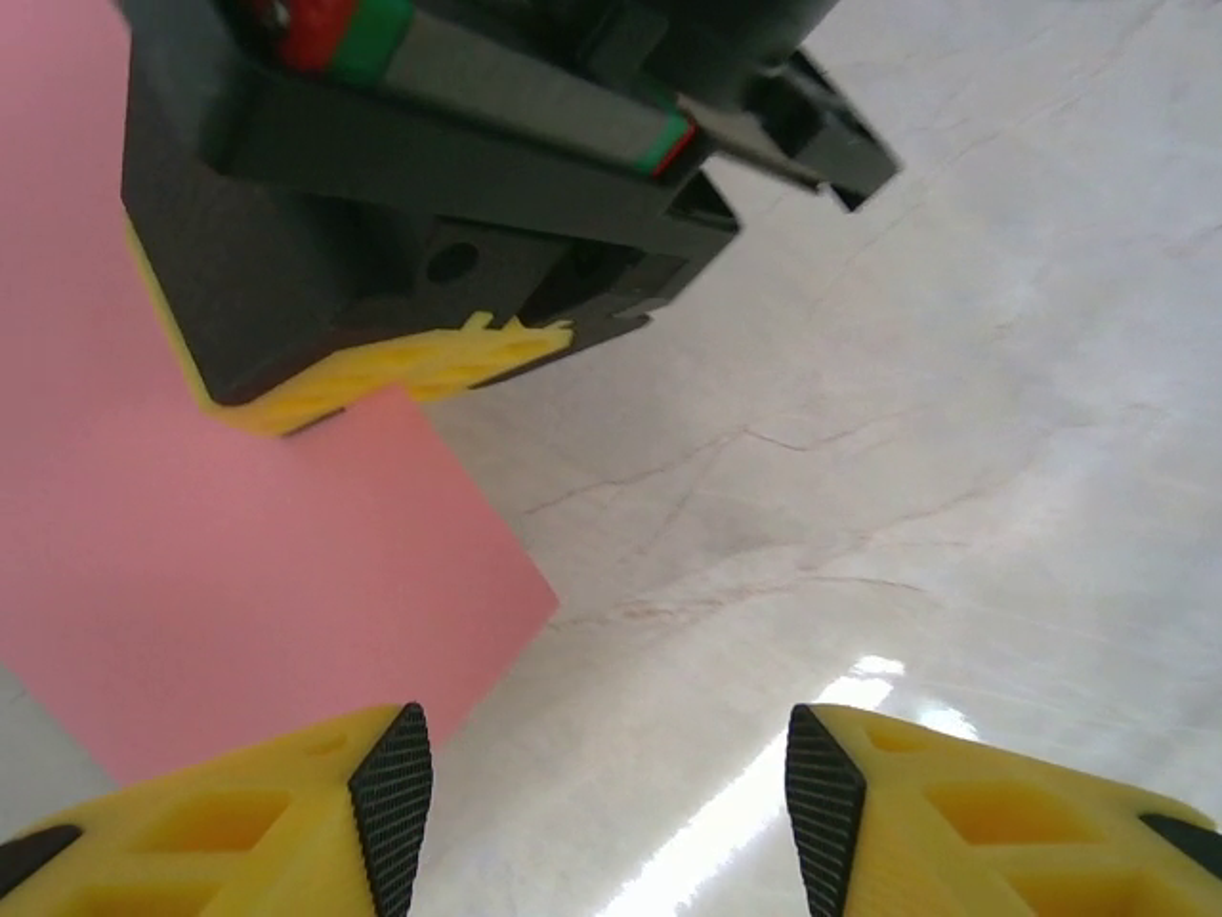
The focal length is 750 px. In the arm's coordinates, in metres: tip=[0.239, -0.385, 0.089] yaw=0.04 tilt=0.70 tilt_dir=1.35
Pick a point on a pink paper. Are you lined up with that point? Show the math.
Pink paper: pixel (214, 587)
Where the gripper would land if lowered straight down: (536, 695)
Gap right in the picture ≈ -0.066 m
Gap up in the picture ≈ 0.022 m
Picture right, in the arm's axes = (cos(yaw), sin(yaw)) = (cos(0.04), sin(0.04)) = (0.999, 0.040)
Picture up, in the arm's axes = (-sin(yaw), cos(yaw)) = (-0.040, 0.999)
Move = gap right × picture right + gap up × picture up = -0.066 × (0.999, 0.040) + 0.022 × (-0.040, 0.999) = (-0.067, 0.019) m
New position = tip + move = (0.239, -0.385) + (-0.067, 0.019) = (0.172, -0.366) m
Distance to move = √((-0.067)² + 0.019²) = 0.070 m
Lined up (within 0.02 m)? 0.070 ≥ 0.02, so no
